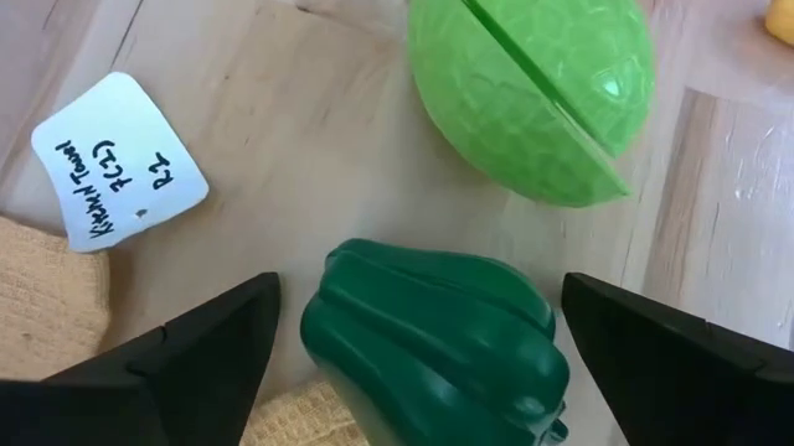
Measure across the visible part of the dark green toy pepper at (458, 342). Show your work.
True size ≈ 5.1 cm
Opposite edges: (303, 342), (553, 342)
Apparent size = 553 - 303 = 250 px
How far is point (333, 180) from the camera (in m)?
0.11
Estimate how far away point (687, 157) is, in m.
0.12
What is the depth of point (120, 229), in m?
0.10
